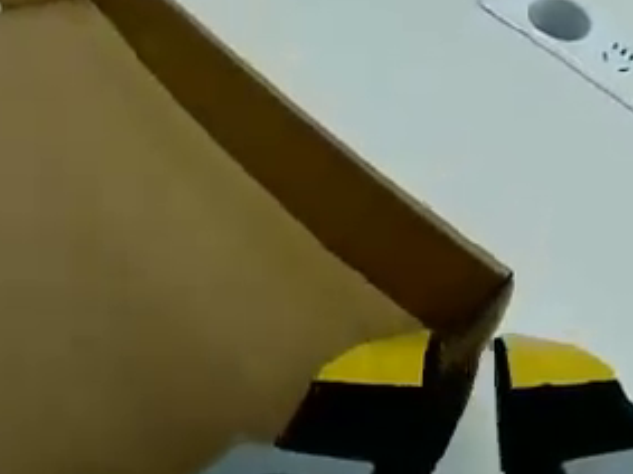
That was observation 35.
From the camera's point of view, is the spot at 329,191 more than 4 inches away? Yes
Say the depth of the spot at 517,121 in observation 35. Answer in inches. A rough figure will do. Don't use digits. Eight inches
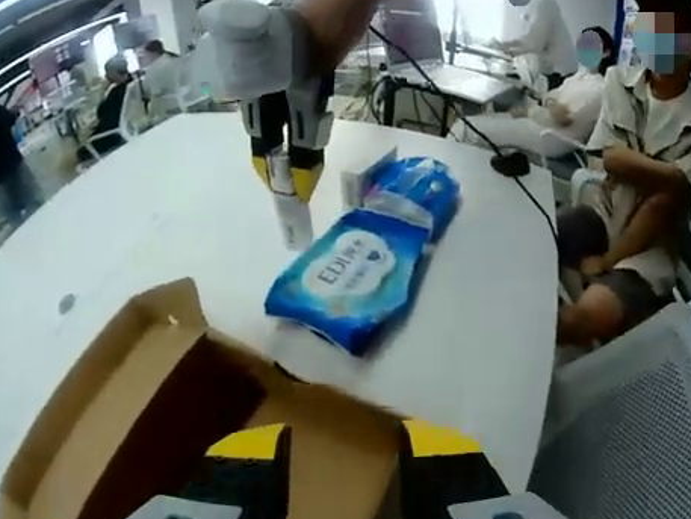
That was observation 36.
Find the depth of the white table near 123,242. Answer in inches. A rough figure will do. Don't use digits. Seventeen inches
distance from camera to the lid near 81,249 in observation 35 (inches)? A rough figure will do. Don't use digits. Seven inches
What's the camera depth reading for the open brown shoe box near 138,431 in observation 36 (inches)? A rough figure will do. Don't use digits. Six inches
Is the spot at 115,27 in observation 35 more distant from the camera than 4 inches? Yes
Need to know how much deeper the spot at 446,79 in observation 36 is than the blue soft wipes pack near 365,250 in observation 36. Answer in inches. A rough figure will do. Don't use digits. Fourteen inches
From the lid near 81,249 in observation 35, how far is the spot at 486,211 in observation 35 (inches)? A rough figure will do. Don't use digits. Seven inches
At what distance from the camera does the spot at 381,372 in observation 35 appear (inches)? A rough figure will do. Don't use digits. Four inches
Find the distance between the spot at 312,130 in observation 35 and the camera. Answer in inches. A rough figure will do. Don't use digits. Six inches
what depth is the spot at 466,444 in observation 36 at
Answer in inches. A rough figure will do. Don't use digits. Three inches
